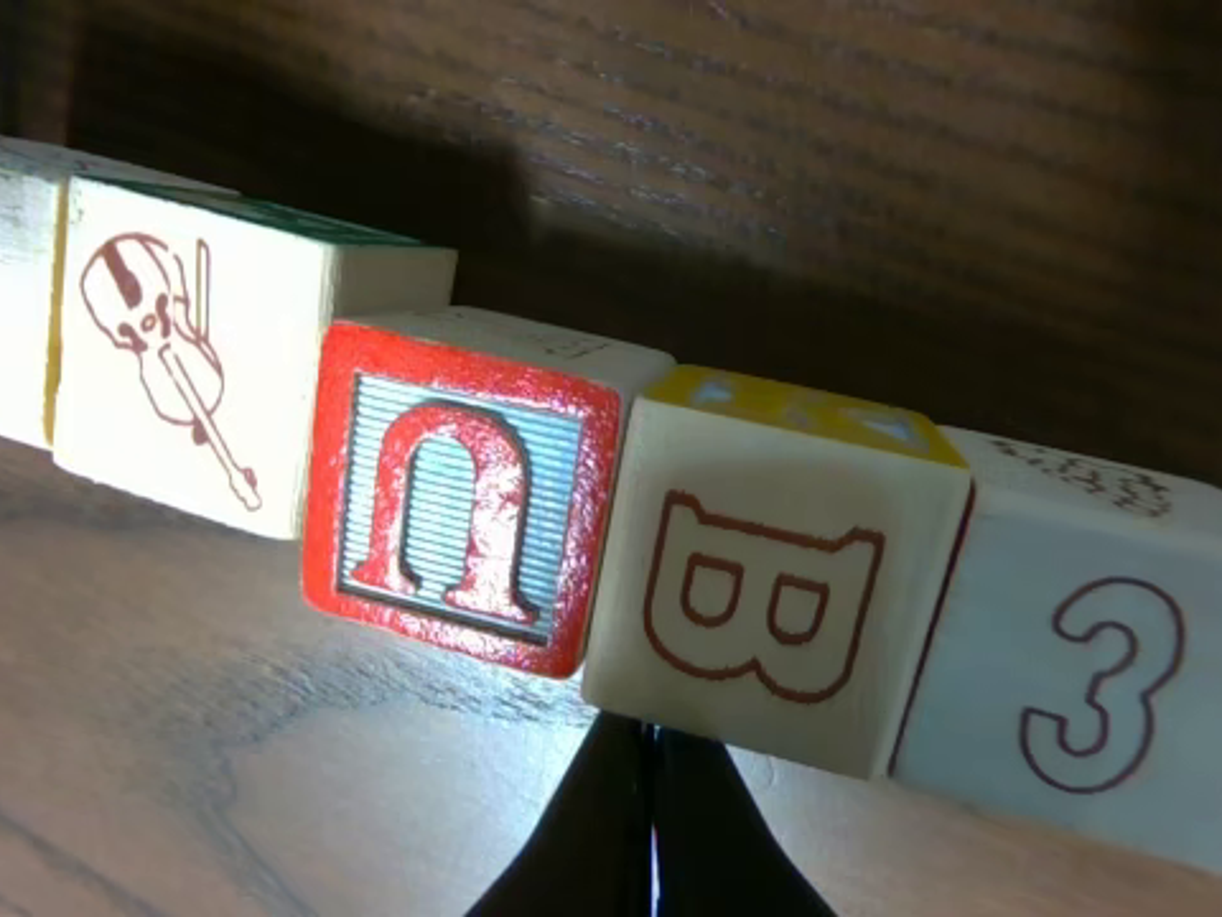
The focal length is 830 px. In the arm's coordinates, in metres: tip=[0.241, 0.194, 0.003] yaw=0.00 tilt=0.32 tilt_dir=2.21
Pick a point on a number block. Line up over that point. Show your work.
Number block: pixel (1149, 620)
Where the gripper would land: (658, 696)
Gap right in the image ≈ 0.045 m
Gap up in the image ≈ 0.026 m
Image right, in the arm's axes = (cos(yaw), sin(yaw)) = (cos(0.00), sin(0.00)) = (1.000, 0.000)
Image up, in the arm's axes = (-sin(yaw), cos(yaw)) = (0.000, 1.000)
Move = gap right × image right + gap up × image up = 0.045 × (1.000, 0.000) + 0.026 × (0.000, 1.000) = (0.045, 0.026) m
New position = tip + move = (0.241, 0.194) + (0.045, 0.026) = (0.286, 0.220) m
Length of the move = √(0.045² + 0.026²) = 0.052 m
Lined up to begin with (within 0.02 m)? 0.052 ≥ 0.02, so no
